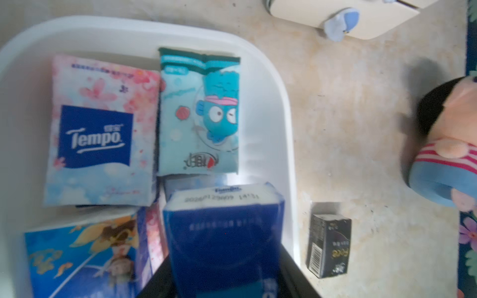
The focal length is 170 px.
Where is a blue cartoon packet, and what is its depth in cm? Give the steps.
Location: (199, 87)
Edge pixels: (198, 173), (199, 54)
Span in pixels = √((199 - 198)² + (173 - 54)²) = 119 px
True span ≈ 7.2 cm
Distance = focal length · true span / span in pixels = 170 · 7.2 / 119 = 10.3 cm
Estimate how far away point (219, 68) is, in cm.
11.0
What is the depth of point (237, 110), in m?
0.11
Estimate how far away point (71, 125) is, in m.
0.09
